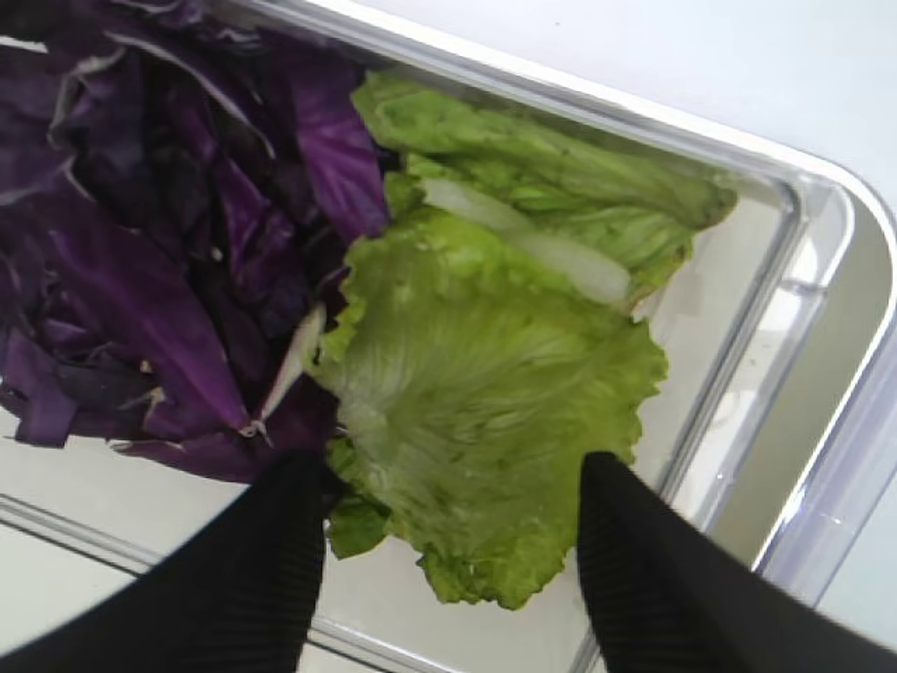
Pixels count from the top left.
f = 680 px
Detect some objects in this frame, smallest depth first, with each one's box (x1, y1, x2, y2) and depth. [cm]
1. purple cabbage piece: [0, 0, 387, 481], 15.2 cm
2. green lettuce leaf: [353, 73, 736, 229], 15.3 cm
3. green lettuce leaf: [308, 199, 667, 609], 15.7 cm
4. clear plastic container: [0, 0, 859, 673], 18.3 cm

